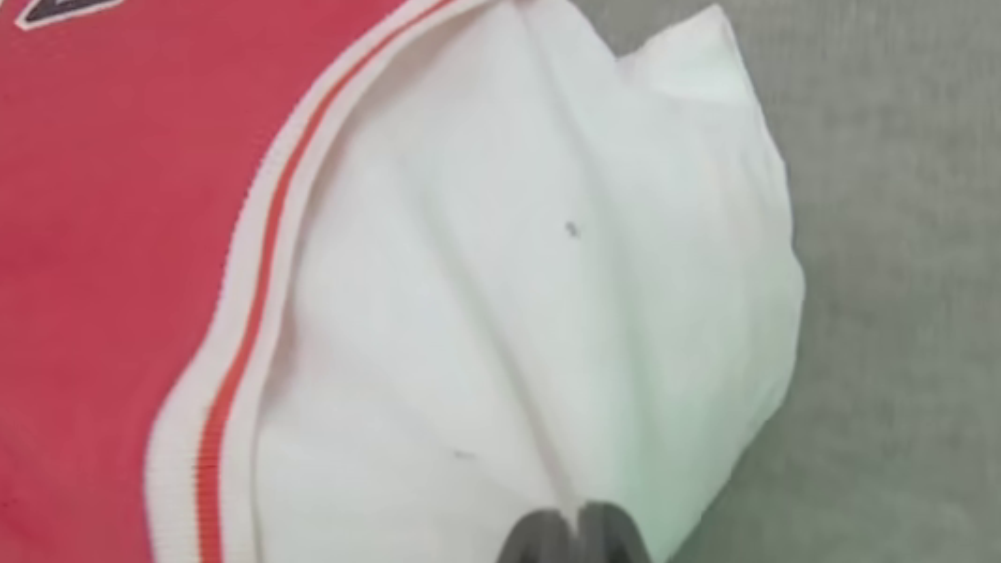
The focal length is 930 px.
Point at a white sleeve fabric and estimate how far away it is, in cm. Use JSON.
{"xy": [546, 269], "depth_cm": 13.5}
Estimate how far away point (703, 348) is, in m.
0.134
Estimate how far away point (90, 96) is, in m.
0.186
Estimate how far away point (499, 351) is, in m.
0.133
